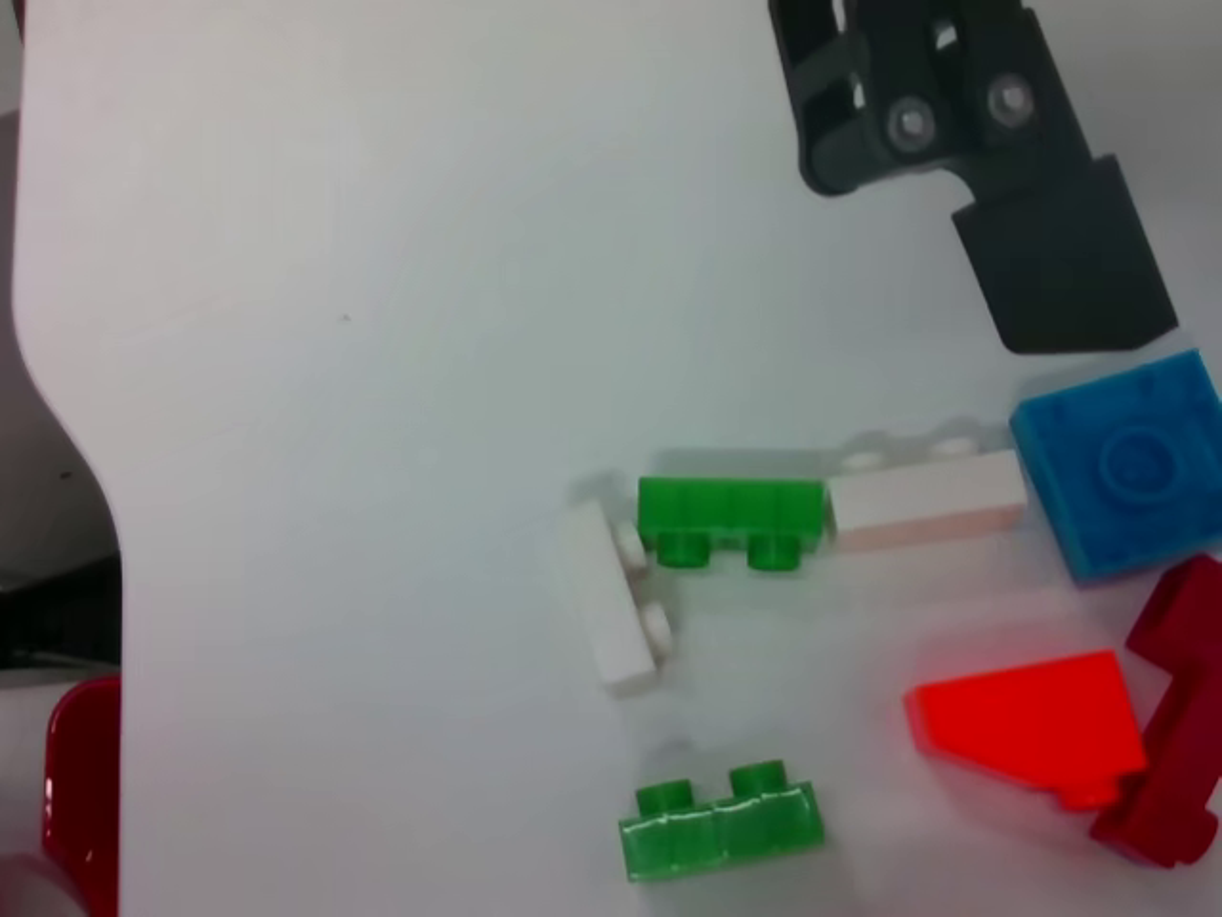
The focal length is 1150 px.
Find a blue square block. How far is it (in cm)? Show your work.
Pixel: (1121, 449)
Edge pixels: (1104, 379), (1159, 560)
Apparent size = √((1159 − 1104)² + (560 − 379)²) = 189 px
Physical size ≈ 3.2 cm
Depth = focal length × physical size ÷ apparent size = 1150 × 3.2 ÷ 189 = 19.5 cm
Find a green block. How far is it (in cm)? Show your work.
Pixel: (770, 816)
Edge pixels: (620, 841), (814, 800)
Apparent size = √((814 − 620)² + (841 − 800)²) = 198 px
Physical size ≈ 3.1 cm
Depth = focal length × physical size ÷ apparent size = 1150 × 3.1 ÷ 198 = 18.0 cm
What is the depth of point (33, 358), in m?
0.233
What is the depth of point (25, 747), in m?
0.697
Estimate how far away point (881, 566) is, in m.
0.206
